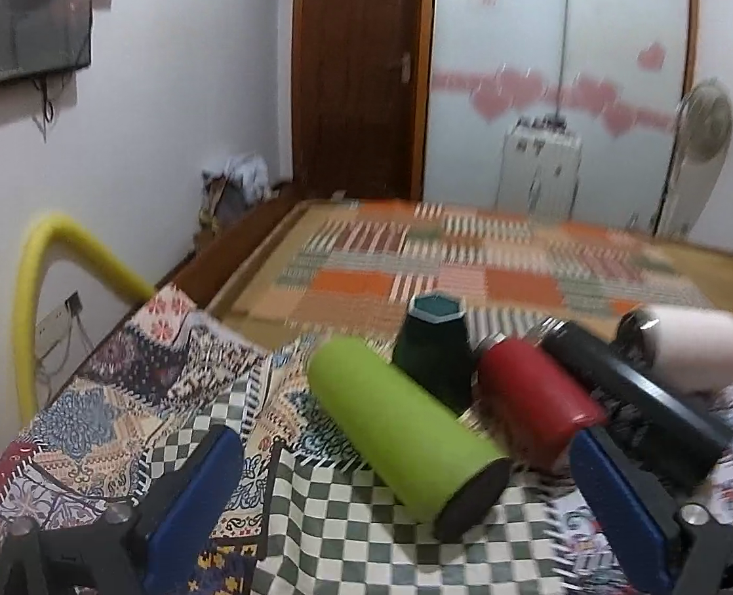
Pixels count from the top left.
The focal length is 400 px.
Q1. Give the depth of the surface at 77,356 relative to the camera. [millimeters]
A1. 1040 mm

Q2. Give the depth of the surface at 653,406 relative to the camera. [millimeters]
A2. 228 mm

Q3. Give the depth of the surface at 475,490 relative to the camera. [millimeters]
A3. 196 mm

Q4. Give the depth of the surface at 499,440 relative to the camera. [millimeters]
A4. 286 mm

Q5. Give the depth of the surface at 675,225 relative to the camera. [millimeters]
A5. 1762 mm

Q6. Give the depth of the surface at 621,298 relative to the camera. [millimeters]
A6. 837 mm

